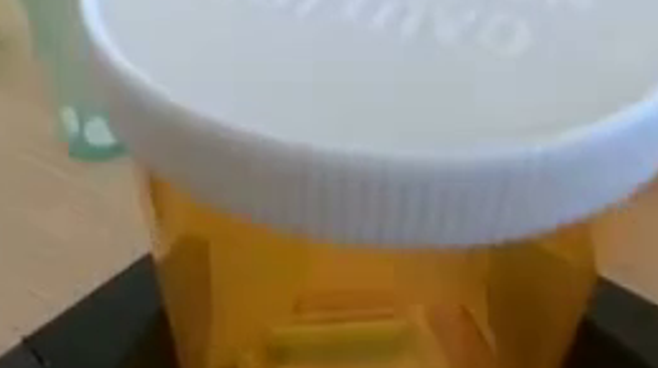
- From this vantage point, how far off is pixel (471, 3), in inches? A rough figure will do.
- Pixel (471, 3) sits about 3 in away.
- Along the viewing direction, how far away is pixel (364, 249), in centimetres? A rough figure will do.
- 6 cm, roughly.
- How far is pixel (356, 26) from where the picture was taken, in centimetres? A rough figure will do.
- Depth: 6 cm.
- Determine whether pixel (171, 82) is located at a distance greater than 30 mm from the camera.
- yes
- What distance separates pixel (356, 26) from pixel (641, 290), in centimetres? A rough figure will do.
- 11 cm
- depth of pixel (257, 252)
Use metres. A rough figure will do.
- Maybe 0.07 m.
